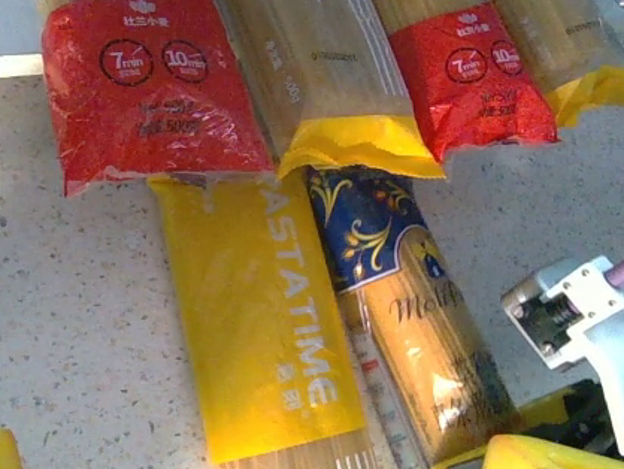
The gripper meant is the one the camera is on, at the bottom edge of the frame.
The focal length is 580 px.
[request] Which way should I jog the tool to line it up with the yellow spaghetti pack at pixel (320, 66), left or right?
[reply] right
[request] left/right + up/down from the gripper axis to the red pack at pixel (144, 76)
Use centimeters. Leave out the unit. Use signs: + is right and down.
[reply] -4.2, -3.1
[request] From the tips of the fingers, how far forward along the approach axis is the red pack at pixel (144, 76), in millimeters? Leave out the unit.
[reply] 164
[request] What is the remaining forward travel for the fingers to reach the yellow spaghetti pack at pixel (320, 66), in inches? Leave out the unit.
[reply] 8.0
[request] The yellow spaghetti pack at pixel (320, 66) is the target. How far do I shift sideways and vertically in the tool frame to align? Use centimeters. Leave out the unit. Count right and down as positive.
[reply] 3.0, -2.9
